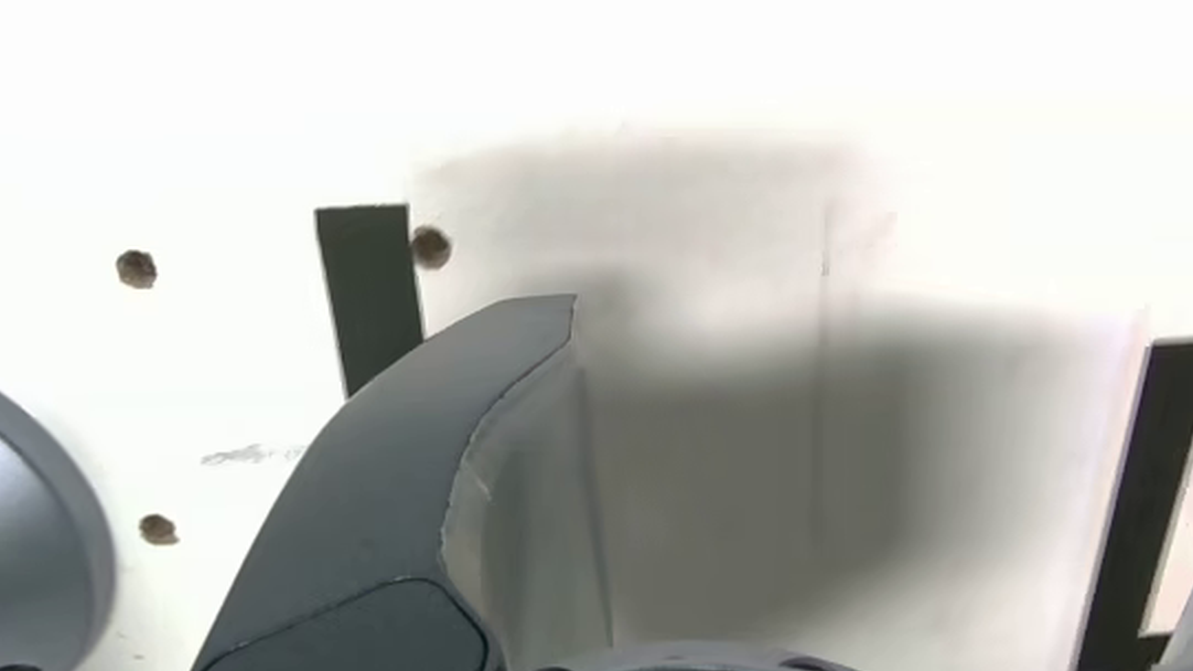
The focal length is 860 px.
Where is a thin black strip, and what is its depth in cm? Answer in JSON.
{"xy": [362, 239], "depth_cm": 18.7}
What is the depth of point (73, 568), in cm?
20.5
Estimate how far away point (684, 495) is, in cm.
21.5
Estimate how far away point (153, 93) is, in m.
0.173
